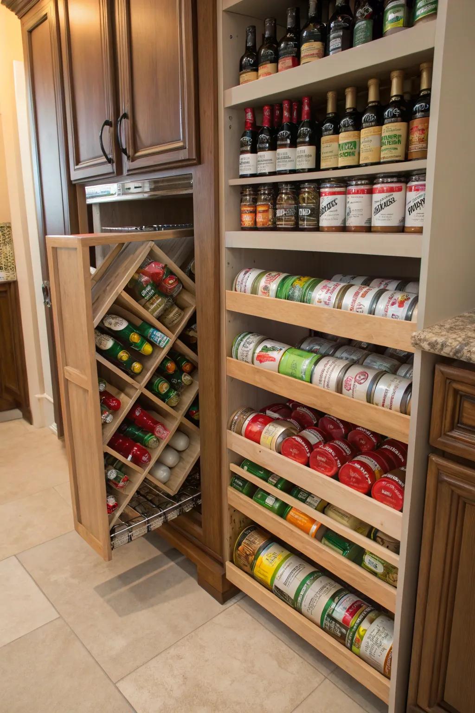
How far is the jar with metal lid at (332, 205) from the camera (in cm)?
121.4
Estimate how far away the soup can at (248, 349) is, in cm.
152.7
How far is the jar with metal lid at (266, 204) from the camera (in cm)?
139.7
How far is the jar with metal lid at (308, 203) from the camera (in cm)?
128.7
